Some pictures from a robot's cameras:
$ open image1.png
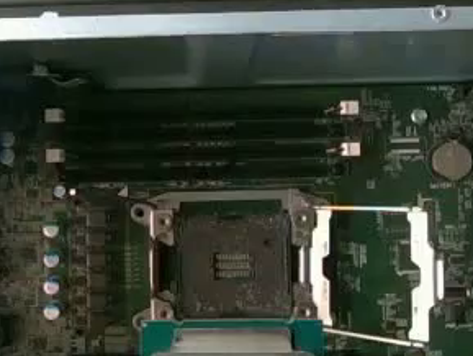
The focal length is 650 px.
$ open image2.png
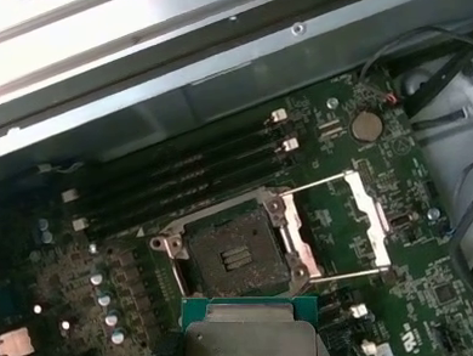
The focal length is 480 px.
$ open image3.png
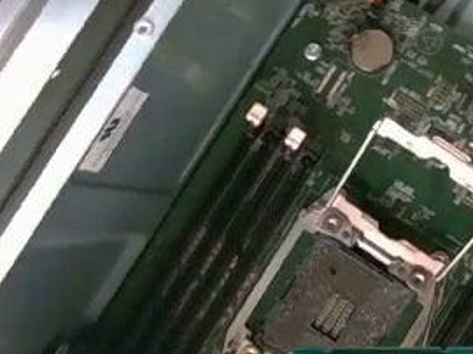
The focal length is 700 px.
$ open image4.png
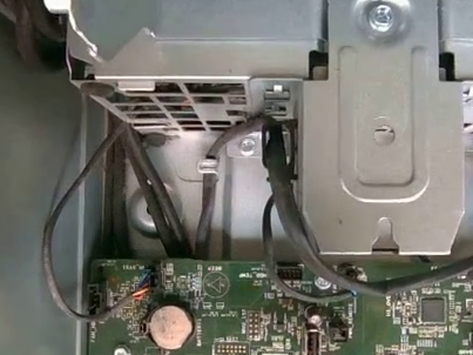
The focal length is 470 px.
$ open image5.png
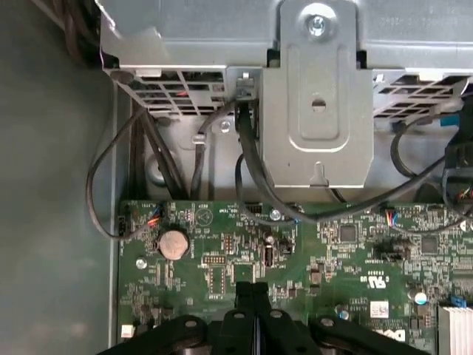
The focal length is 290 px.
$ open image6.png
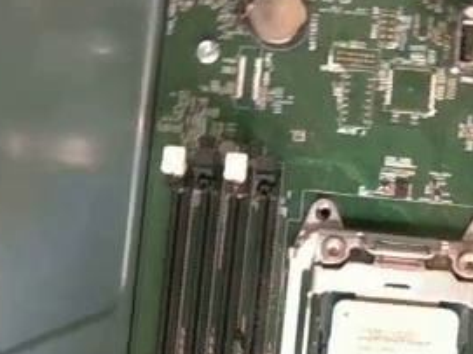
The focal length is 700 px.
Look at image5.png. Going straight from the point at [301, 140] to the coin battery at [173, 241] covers 11.8 cm.
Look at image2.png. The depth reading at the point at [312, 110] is 33.2 cm.
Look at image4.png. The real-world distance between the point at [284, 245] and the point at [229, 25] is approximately 11.9 cm.
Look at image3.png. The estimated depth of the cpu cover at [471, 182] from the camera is 30.8 cm.
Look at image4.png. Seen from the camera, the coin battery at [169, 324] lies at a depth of 21.1 cm.
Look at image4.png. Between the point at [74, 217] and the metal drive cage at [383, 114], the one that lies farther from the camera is the point at [74, 217].
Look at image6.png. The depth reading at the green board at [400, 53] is 23.7 cm.
